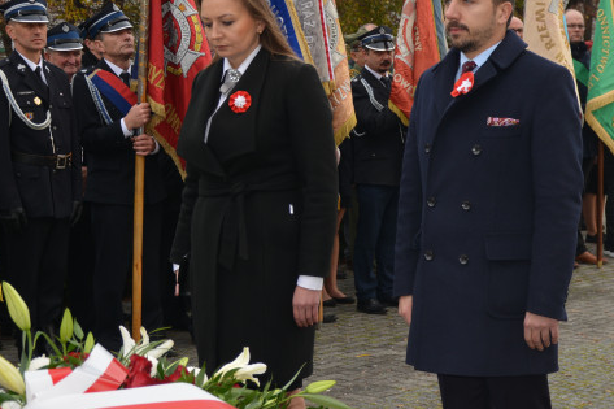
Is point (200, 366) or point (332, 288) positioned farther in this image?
point (332, 288)

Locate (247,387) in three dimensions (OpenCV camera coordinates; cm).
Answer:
(-22, 66, 463)

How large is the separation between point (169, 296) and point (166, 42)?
7.64 ft

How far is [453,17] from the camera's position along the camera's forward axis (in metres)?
4.25

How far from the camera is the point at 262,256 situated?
4.80 m

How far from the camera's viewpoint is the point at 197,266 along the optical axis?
4.90m

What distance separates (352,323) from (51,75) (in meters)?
2.97

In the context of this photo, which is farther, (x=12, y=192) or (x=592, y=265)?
(x=592, y=265)

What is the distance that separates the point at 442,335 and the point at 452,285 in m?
0.18

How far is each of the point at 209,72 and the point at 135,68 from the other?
3.96m

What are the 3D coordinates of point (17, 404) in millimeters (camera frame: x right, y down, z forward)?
(-823, 572, 3690)

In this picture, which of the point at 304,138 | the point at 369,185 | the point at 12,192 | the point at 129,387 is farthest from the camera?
the point at 369,185

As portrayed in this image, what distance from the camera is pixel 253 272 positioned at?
482 centimetres

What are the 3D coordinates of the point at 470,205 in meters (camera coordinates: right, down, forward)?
(0.55, 0.00, 4.29)

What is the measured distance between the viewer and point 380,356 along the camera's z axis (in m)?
8.49

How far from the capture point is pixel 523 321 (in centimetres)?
423

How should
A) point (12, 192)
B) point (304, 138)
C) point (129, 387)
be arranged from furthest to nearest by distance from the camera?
point (12, 192)
point (304, 138)
point (129, 387)

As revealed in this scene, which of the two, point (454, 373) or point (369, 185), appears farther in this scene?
point (369, 185)

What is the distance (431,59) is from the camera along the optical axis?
10520 millimetres

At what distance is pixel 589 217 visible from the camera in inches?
528

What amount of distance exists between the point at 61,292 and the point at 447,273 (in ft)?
15.5

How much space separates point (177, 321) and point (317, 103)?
5.28 meters

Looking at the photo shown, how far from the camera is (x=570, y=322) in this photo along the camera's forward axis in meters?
9.53
